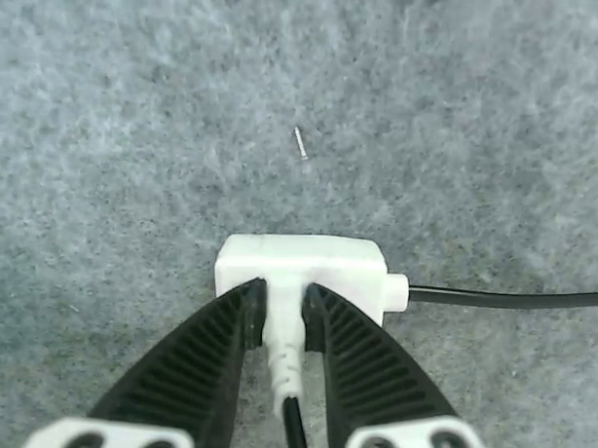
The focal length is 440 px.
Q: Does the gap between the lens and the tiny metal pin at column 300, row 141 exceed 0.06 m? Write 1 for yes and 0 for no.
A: 1
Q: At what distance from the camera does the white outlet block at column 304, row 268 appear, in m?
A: about 0.13 m
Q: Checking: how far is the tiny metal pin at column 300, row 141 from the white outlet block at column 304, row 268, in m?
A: about 0.04 m
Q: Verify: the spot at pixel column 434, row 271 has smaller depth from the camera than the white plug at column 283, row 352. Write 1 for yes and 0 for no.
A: 0
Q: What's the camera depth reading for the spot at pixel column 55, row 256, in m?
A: about 0.14 m
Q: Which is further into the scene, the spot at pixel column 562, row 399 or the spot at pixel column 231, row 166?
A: the spot at pixel column 562, row 399
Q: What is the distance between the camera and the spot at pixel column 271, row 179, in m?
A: about 0.14 m
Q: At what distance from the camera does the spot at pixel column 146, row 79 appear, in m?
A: about 0.12 m
